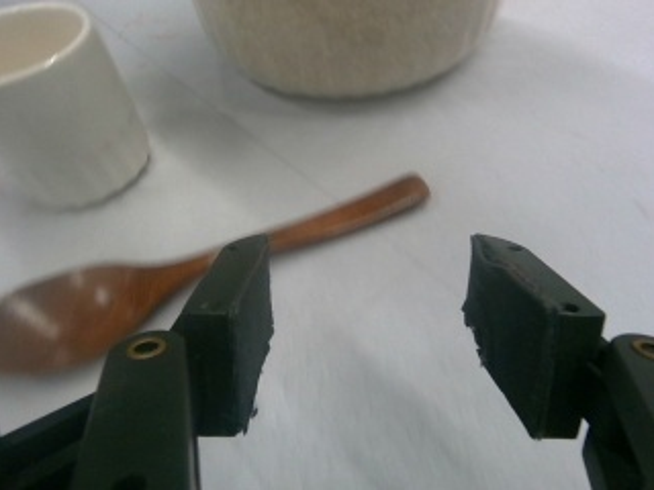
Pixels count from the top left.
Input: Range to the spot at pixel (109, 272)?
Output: Approximately 179 millimeters
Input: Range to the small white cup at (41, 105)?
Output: Approximately 164 millimeters
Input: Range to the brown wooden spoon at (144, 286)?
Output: Approximately 175 millimeters
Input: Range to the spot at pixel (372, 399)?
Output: Approximately 146 millimeters
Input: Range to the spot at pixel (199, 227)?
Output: Approximately 196 millimeters
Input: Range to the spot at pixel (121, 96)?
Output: Approximately 194 millimeters
